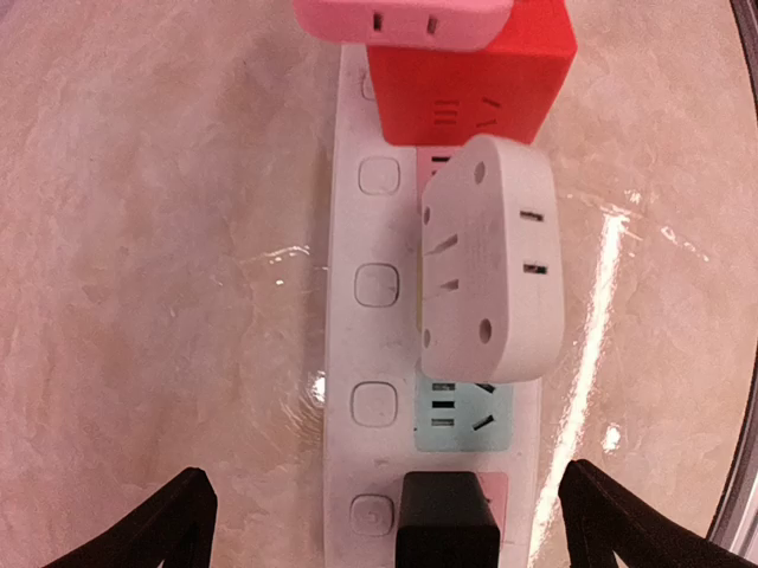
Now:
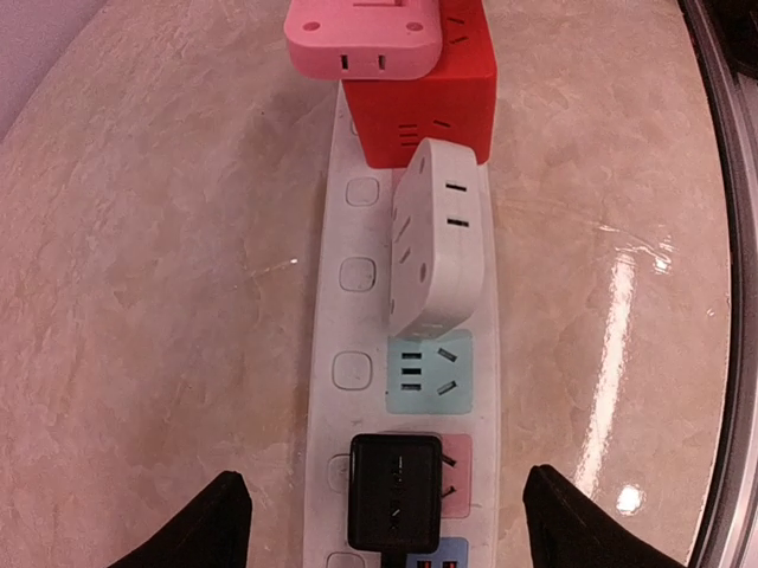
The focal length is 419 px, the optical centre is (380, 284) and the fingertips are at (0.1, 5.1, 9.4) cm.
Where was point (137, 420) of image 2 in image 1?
[125, 436]
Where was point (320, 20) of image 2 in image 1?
out of view
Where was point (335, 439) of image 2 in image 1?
[357, 480]
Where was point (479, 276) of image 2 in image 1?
[558, 336]
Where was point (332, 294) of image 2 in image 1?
[346, 309]
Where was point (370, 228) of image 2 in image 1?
[390, 226]
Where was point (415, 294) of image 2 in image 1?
[471, 349]
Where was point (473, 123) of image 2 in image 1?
[532, 105]
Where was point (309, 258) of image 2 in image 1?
[310, 249]
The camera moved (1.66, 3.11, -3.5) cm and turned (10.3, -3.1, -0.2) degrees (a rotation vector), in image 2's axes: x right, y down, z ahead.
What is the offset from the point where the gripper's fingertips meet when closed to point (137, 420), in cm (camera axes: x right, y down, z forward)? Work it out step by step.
Same point in image 1: (125, 436)
Lens distortion: noticeable, but triangulation still works here
With the camera's turn undone = (125, 436) rotated by (-10.3, 3.1, 0.2) degrees = (134, 521)
Parallax in y = 521 - 420 = 101 px
Pixels from centre = 521 - 284 = 237 px
Depth = (focal length * move down - pixels from centre * move ahead) / parallax = (419 * 3.11 - 237 * (-3.5)) / 101 = (1303.09 - (-829.5)) / 101 = 2132.59 / 101 = 21.1 cm
Right of the camera: about -14.4 cm
Down from the camera: about 8.1 cm
Offset = (right, down, depth) - fingertips = (-14.4, 8.1, 21.1) - (0.1, 5.1, 9.4) = (-14.5, 3.0, 11.7) cm
Between the fingers? no
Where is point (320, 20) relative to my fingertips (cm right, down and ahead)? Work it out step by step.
Same point in image 1: out of view, so can't triangulate
Estimated depth: about 12.7 cm
Right of the camera: about -2.1 cm
Down from the camera: about -9.4 cm
Offset = (right, down, depth) - fingertips = (-2.1, -9.4, 12.7) - (0.1, 5.1, 9.4) = (-2.2, -14.5, 3.3) cm
Between the fingers? no
